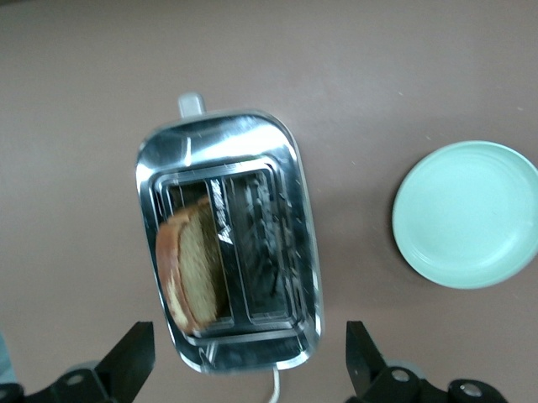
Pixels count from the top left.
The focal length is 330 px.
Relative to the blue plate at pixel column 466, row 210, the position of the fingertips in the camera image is lower.
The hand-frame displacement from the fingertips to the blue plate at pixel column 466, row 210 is 27.7 cm right, 3.0 cm up and 28.5 cm forward.
